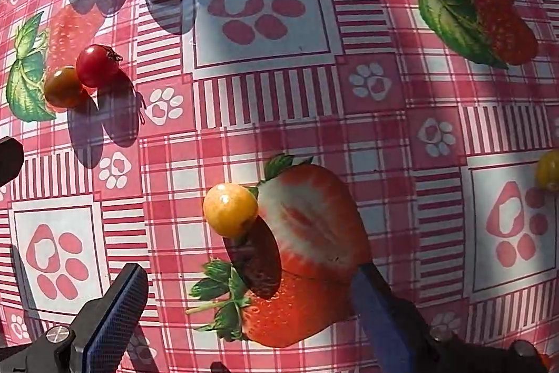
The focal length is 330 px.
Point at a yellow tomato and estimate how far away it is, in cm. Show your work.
Pixel: (230, 208)
Endpoints: (210, 188), (248, 226)
Apparent size = √((248 − 210)² + (226 − 188)²) = 54 px
Physical size ≈ 2.1 cm
Depth = focal length × physical size / apparent size = 330 × 2.1 / 54 = 12.8 cm
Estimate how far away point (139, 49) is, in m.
0.15
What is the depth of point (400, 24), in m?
0.13
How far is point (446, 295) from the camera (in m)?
0.12
